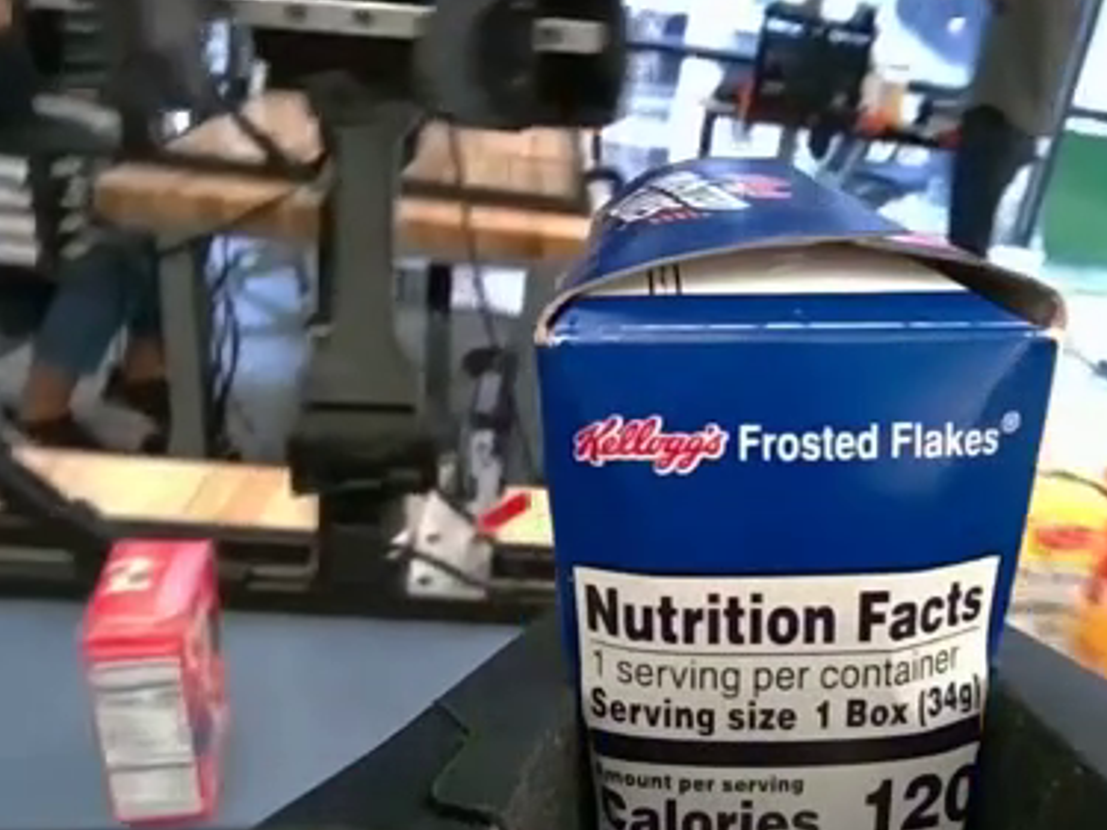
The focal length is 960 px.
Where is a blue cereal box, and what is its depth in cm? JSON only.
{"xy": [798, 361], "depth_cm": 6.8}
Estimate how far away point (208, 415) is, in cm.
165.8
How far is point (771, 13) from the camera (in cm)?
404.4
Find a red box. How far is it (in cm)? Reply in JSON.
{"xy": [149, 636], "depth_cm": 41.2}
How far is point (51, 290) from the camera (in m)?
2.017
